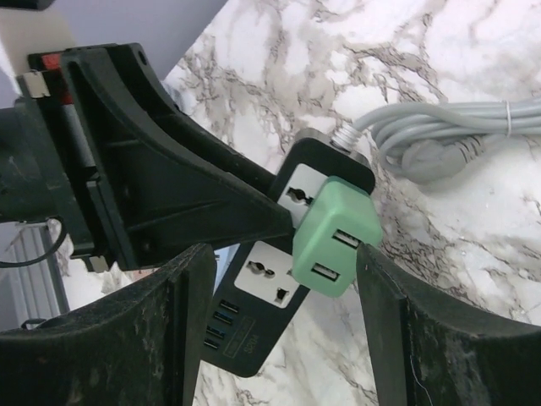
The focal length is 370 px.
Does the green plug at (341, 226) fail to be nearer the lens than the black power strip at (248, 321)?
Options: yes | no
no
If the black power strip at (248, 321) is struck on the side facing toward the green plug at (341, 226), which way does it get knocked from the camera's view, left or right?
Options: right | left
left
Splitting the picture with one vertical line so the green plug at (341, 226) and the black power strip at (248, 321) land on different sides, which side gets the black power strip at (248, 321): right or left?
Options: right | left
left
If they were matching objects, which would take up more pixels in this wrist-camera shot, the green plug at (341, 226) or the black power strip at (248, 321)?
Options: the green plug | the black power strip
the green plug
